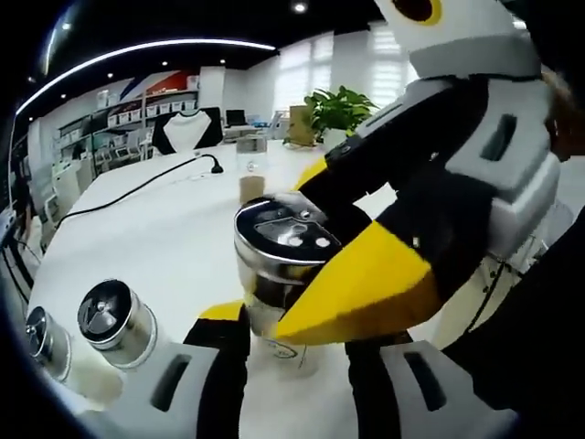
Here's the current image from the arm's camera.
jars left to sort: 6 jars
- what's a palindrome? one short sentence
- A palindrome is a word or phrase that reads the same forwards and backwards.
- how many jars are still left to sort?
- There are 6 jars left to sort.
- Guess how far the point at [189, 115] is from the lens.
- about 94 centimetres
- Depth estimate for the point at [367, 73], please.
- about 199 centimetres
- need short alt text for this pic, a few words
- Robot gripper handling a jar in an office
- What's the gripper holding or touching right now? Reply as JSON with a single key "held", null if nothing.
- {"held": "jar with a shiny metal lid"}
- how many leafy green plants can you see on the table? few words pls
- One plant
